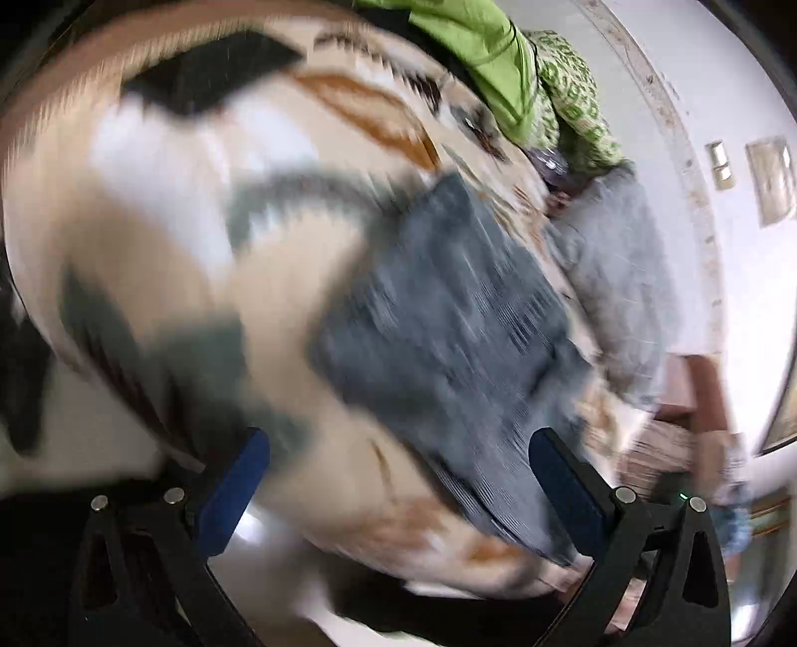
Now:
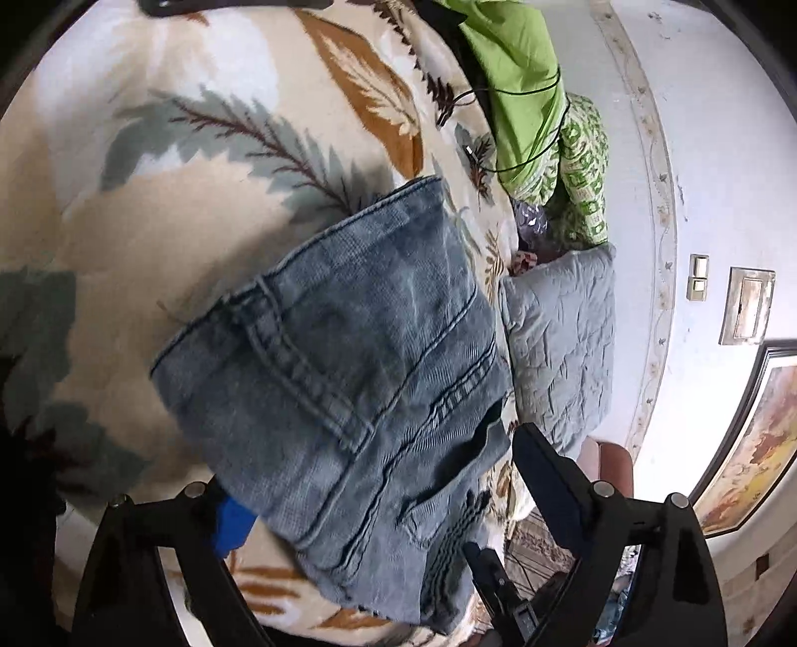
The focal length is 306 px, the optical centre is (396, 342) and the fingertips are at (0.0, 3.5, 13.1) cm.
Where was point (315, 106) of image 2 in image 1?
[344, 148]
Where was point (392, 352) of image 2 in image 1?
[467, 305]
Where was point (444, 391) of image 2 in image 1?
[515, 327]
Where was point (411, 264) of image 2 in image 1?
[457, 239]
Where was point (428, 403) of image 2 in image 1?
[505, 337]
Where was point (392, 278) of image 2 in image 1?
[448, 253]
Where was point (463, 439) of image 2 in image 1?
[536, 358]
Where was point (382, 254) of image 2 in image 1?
[436, 239]
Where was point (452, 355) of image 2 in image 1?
[512, 299]
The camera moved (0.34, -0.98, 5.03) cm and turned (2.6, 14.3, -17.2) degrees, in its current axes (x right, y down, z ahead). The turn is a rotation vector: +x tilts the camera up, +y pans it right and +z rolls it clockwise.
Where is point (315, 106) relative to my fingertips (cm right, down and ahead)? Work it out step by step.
Match in image 1: (344, 148)
Lens distortion: too large to triangulate
Depth ~ 11.7 cm
Right of the camera ~ -4.2 cm
Down from the camera ~ -12.0 cm
Offset = (right, down, depth) - fingertips = (-4.2, -12.0, 11.7) - (0.0, 3.5, 13.1) = (-4.2, -15.5, -1.4) cm
Between the fingers? no
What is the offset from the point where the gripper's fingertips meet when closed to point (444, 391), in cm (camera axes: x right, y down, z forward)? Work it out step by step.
Match in image 1: (515, 327)
Lens distortion: small
Corrected for the turn = (515, 327) rotated by (-2.6, -14.3, 17.2) degrees = (432, 364)
Parallax in y = 364 - 391 = -27 px
Pixels from centre = 364 - 342 = 22 px
Depth = (focal length * move down - pixels from centre * move ahead) / parallax = (306 * (-0.98) - 22 * 5.03) / (-27) = (-299.88 - 110.66) / (-27) = -410.54 / (-27) = 15.2 cm
Right of the camera = (x - centre x) * depth / focal length = (444 - 396) * 15.2 / 306 = 2.4 cm
Down from the camera = (y - centre y) * depth / focal length = (391 - 342) * 15.2 / 306 = 2.4 cm
Offset = (right, down, depth) - fingertips = (2.4, 2.4, 15.2) - (0.0, 3.5, 13.1) = (2.4, -1.1, 2.1) cm
Between the fingers? no
